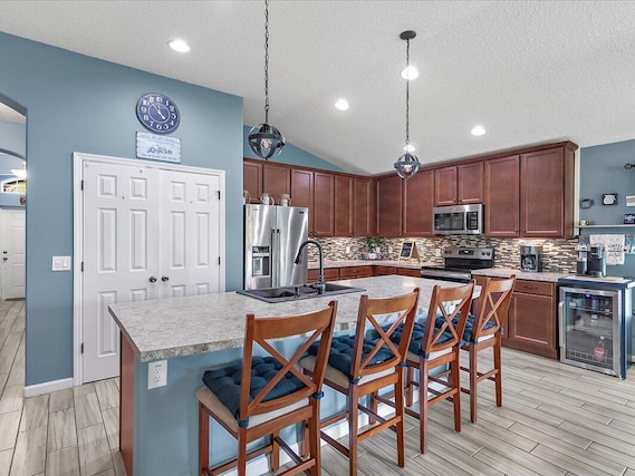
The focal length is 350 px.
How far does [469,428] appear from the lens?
247 centimetres

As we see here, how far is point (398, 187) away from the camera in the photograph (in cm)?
589

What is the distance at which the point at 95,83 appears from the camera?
331 cm

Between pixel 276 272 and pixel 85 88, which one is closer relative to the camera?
pixel 85 88

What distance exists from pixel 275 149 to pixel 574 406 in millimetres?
3126

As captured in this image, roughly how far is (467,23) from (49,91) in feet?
11.6

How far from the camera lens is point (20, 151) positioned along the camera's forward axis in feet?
16.9

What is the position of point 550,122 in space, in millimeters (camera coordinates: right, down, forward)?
(2575, -1281, 3829)

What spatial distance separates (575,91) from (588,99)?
0.66 feet

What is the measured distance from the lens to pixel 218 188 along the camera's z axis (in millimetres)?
3949

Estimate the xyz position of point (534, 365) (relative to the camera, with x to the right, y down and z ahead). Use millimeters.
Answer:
(2341, 1374, 3757)

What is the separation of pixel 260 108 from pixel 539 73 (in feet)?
9.91

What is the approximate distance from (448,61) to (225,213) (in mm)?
2721

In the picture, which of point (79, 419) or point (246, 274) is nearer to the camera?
point (79, 419)

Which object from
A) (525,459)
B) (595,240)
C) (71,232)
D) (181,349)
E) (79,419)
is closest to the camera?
(181,349)

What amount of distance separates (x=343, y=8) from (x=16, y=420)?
3.89 meters

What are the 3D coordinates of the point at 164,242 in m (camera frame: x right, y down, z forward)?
(-1.55, 0.04, 3.65)

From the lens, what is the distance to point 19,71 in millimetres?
3019

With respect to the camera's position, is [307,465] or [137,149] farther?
[137,149]

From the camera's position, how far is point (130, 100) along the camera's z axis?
3459 mm

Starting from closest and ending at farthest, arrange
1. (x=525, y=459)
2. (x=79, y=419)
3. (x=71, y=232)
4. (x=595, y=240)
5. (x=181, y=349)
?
(x=181, y=349)
(x=525, y=459)
(x=79, y=419)
(x=71, y=232)
(x=595, y=240)

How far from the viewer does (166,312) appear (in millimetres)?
2058

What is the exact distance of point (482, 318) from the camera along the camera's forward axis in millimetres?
2516
